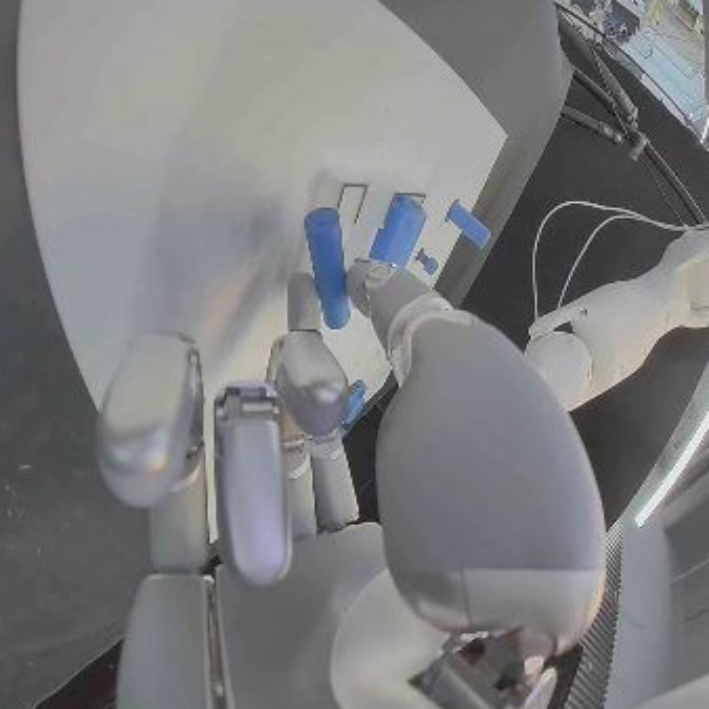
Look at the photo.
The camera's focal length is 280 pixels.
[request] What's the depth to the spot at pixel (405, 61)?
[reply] Approx. 11.2 centimeters.
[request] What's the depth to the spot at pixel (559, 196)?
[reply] Approx. 52.4 centimeters.
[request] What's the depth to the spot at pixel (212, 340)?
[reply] Approx. 12.6 centimeters.
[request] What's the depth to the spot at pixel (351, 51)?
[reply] Approx. 9.1 centimeters.
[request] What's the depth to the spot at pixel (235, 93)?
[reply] Approx. 7.2 centimeters.
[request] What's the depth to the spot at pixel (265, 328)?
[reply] Approx. 15.3 centimeters.
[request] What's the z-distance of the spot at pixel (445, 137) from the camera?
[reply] Approx. 17.9 centimeters.
